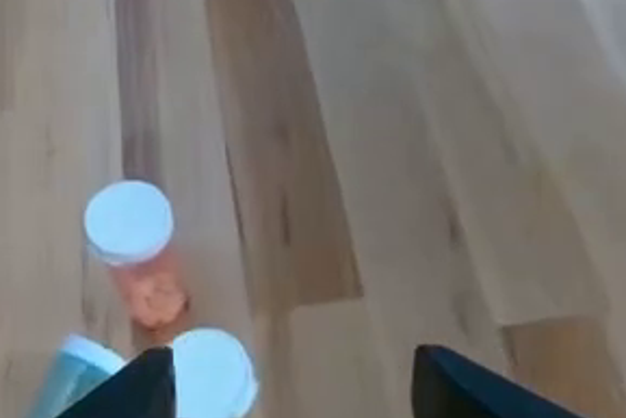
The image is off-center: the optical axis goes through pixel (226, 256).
**Compute the position of the pink-orange bottle relative to the camera in mm. Axis convention: x right, y down, z forward.**
-34, -13, 210

